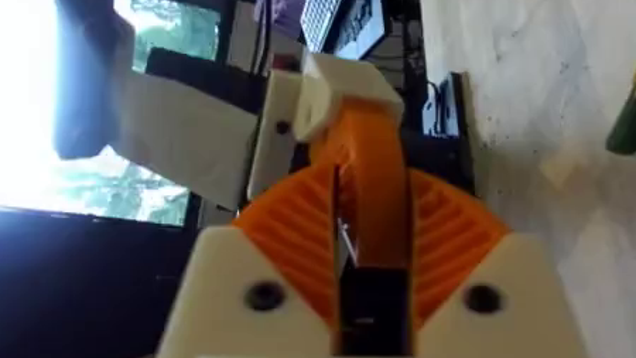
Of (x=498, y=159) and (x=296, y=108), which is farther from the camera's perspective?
(x=498, y=159)

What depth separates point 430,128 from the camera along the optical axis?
52.6 centimetres

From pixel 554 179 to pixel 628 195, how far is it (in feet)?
0.22

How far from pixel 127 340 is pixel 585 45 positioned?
1599mm

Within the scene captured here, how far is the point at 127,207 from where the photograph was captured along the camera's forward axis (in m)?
2.71

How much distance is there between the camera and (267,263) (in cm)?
12.7

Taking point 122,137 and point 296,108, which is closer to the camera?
point 296,108

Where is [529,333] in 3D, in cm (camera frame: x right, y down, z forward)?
(4.5, 3.3, 10.8)

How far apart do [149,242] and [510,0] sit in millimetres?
1720

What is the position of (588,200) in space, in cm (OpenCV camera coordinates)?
(16.2, 1.3, 29.7)

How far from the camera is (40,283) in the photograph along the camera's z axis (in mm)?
1695

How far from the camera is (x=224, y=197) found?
302 mm

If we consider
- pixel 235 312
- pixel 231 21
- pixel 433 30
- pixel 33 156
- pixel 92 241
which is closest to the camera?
pixel 235 312

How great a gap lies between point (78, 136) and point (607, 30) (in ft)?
1.05

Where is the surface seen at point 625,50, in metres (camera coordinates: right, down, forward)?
(0.178, -0.075, 0.285)

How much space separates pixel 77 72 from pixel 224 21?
123.95 inches

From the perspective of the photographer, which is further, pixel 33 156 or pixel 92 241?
pixel 33 156

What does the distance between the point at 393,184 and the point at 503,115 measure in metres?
0.28

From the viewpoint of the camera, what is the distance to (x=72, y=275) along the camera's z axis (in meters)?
1.74

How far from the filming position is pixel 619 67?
288 mm

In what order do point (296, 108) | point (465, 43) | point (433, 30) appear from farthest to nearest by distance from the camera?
point (433, 30) > point (465, 43) > point (296, 108)

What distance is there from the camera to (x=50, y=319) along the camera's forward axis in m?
1.62

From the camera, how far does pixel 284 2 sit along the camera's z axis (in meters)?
2.04
